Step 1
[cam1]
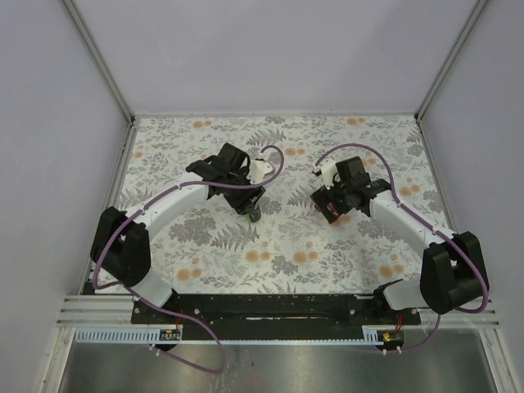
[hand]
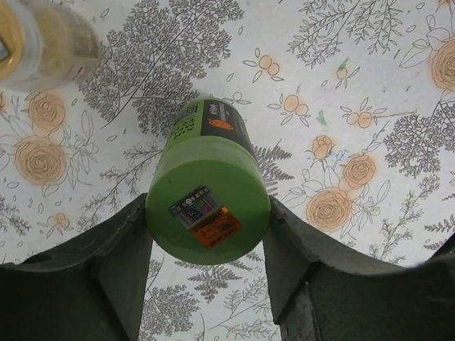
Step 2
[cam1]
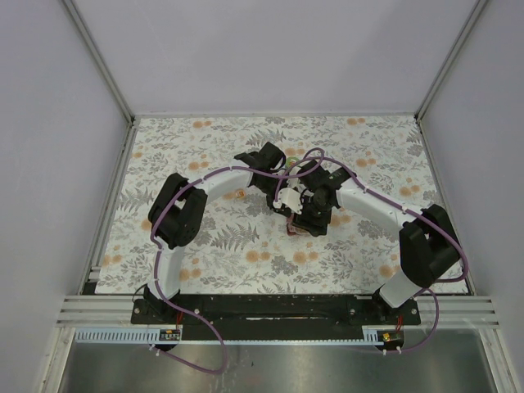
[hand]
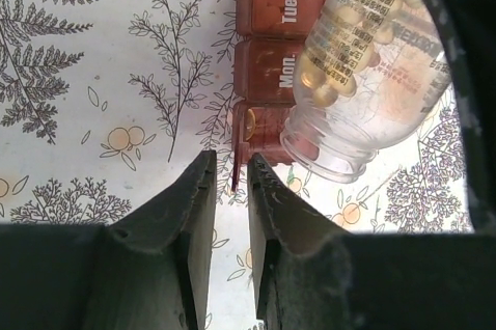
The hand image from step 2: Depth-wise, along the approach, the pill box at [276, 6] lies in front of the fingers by 2 inches.
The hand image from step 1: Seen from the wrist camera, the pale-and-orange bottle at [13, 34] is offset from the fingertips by 3 inches left.
